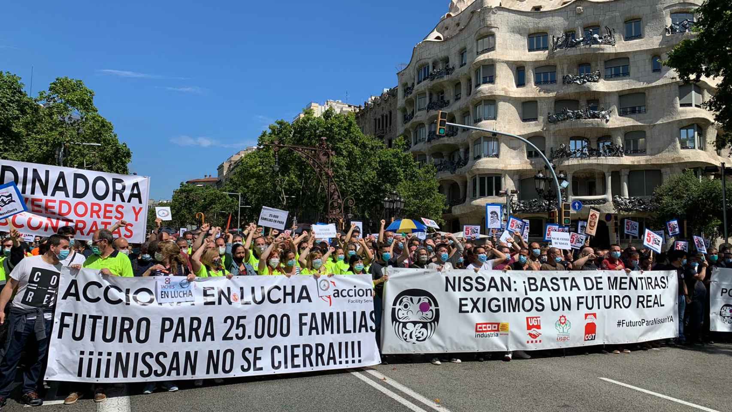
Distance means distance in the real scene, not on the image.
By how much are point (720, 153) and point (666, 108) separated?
5586 mm

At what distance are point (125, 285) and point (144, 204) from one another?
7.48 ft

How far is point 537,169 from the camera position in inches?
1556

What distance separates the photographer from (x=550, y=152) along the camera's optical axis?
3950 centimetres

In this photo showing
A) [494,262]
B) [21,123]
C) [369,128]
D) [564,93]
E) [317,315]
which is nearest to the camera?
[317,315]

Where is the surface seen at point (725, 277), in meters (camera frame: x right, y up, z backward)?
(6.94, -1.37, -10.66)

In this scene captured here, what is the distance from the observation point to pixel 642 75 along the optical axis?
1496 inches

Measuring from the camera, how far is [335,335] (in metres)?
7.32

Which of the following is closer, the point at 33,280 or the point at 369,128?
the point at 33,280

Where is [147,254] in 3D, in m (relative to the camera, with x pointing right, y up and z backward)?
(-3.15, -0.70, -7.97)

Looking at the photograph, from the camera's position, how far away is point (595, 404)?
5910 mm

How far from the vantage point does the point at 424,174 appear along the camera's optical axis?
141ft

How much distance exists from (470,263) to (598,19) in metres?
36.2

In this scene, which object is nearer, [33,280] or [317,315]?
[33,280]

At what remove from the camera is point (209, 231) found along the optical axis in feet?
36.3

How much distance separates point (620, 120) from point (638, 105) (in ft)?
5.34

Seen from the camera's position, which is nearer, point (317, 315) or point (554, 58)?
point (317, 315)

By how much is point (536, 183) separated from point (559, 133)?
5550mm

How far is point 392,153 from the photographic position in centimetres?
4228

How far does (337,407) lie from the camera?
18.5 feet

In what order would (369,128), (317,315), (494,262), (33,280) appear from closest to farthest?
1. (33,280)
2. (317,315)
3. (494,262)
4. (369,128)

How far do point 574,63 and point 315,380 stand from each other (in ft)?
127

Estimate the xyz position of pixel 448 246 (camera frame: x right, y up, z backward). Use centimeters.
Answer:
(172, -85, -1155)
